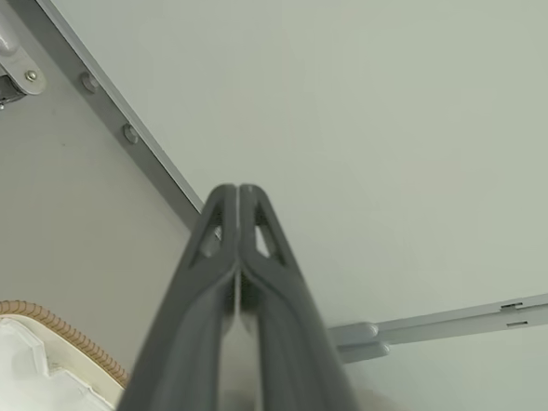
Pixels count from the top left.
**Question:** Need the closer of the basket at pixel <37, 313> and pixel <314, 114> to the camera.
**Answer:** basket at pixel <37, 313>

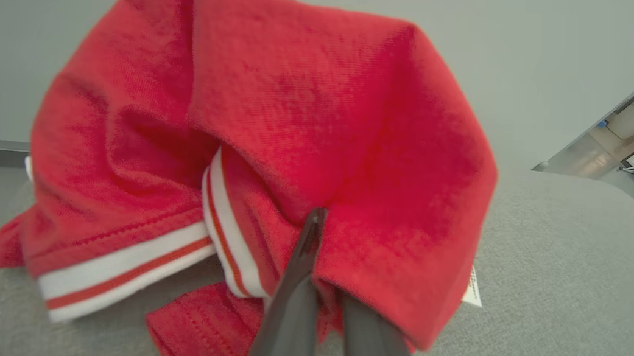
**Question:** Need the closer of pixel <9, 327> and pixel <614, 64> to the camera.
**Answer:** pixel <9, 327>

